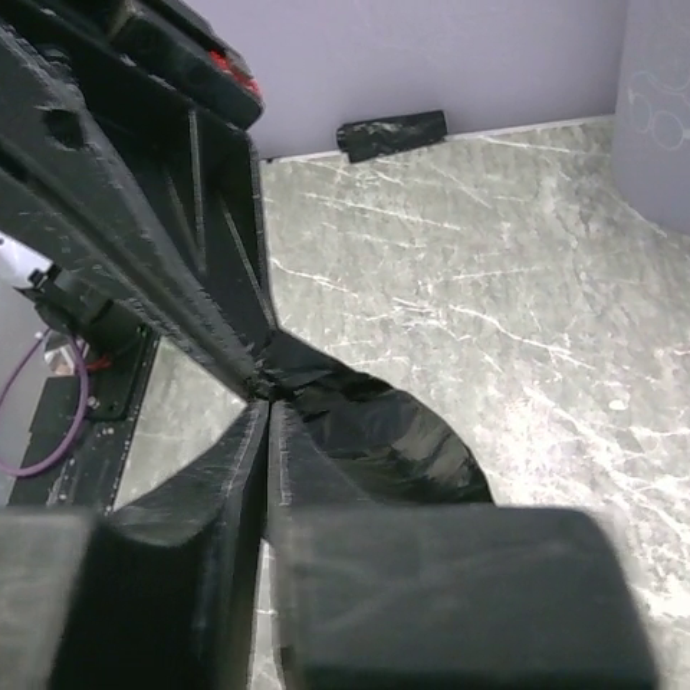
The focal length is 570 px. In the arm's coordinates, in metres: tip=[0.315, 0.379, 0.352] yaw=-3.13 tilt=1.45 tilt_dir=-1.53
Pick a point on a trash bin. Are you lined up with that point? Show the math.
Trash bin: at (677, 108)
Spot straight below the gripper: (270, 412)
Gap right in the picture ≈ 0.247 m
Gap up in the picture ≈ 0.303 m
Picture right, in the arm's axes = (cos(yaw), sin(yaw)) = (cos(-3.13), sin(-3.13)) = (-1.000, -0.012)
Picture up, in the arm's axes = (-sin(yaw), cos(yaw)) = (0.012, -1.000)
Move = gap right · picture right + gap up · picture up = 0.247 · (-1.000, -0.012) + 0.303 · (0.012, -1.000) = (-0.243, -0.306) m
Goal = tip + move = (0.315, 0.379) + (-0.243, -0.306) = (0.072, 0.073) m
Distance to move = √((-0.243)² + (-0.306)²) = 0.391 m
Lined up (within 0.02 m)? 0.391 ≥ 0.02, so no
